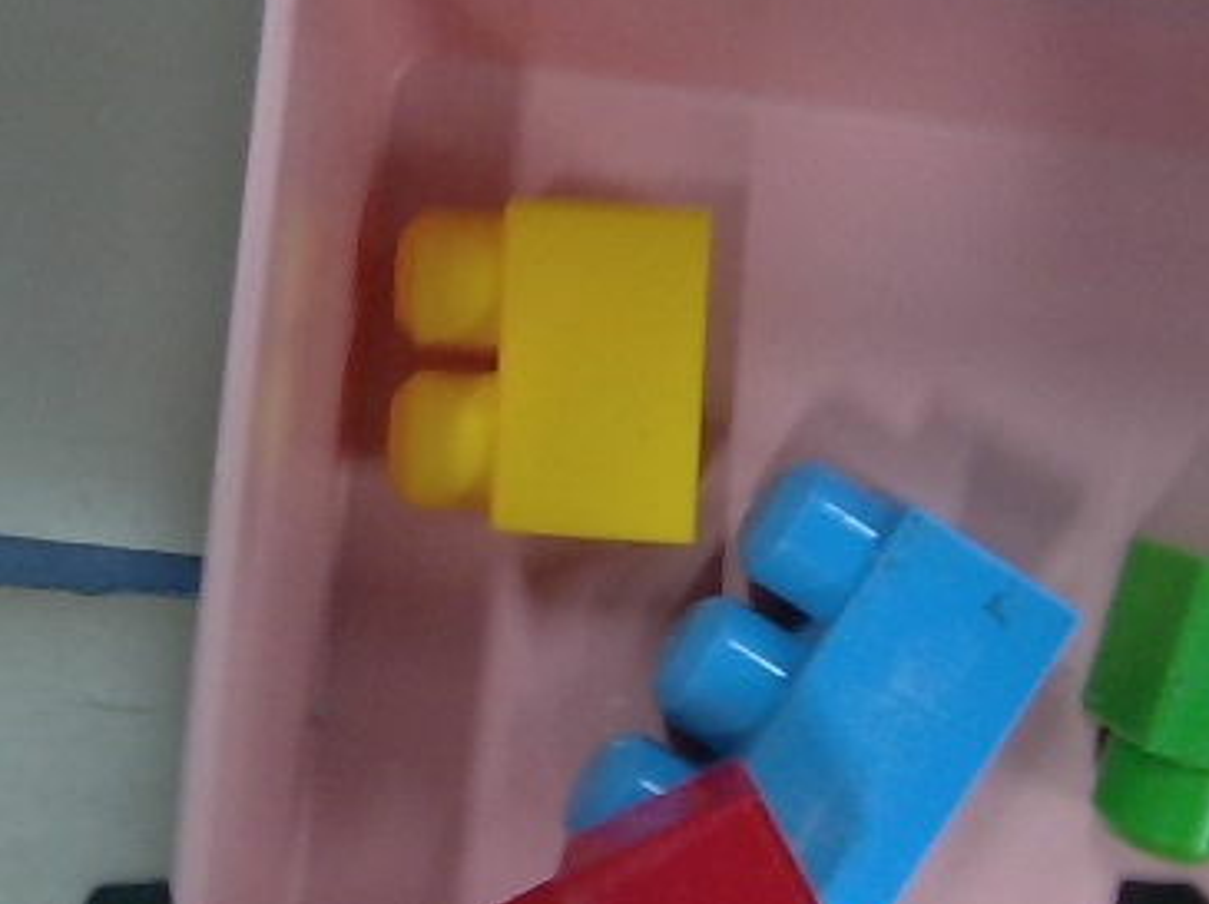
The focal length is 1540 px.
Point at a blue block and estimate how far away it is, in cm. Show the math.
Location: (869, 710)
Opposite edges: (674, 643), (945, 823)
Size in pixels = √((945 − 674)² + (823 − 643)²) = 325 px
True size ≈ 5.9 cm
Depth = focal length × true size ÷ size in pixels = 1540 × 5.9 ÷ 325 = 28.0 cm
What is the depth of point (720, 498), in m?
0.32
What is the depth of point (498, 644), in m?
0.32
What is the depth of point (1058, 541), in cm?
31.9
